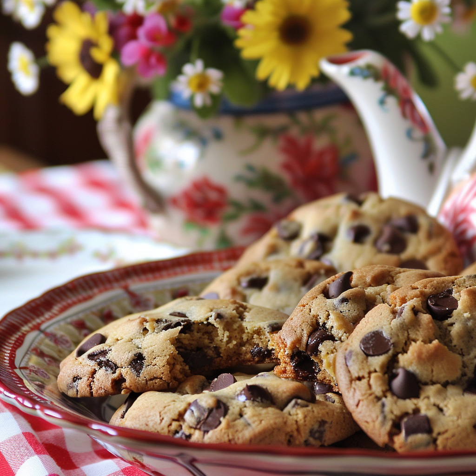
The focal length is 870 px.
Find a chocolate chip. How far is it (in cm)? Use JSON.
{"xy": [205, 415], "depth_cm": 27.9}
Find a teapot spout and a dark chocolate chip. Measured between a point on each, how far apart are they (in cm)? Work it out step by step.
Teapot spout: pixel (391, 124), depth ≈ 42.8 cm
Dark chocolate chip: pixel (255, 394), depth ≈ 28.4 cm
Gap in the image plane ≈ 12.8 cm
Depth gap = 42.8 - 28.4 = 14.4 cm
Straight-line distance = √(gap in the image plane² + depth gap²) = √(12.8² + 14.4²) = 19.3 cm
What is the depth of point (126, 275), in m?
0.398
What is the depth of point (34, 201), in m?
0.635
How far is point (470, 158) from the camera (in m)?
0.407
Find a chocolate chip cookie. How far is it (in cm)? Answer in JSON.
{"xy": [241, 412], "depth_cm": 27.9}
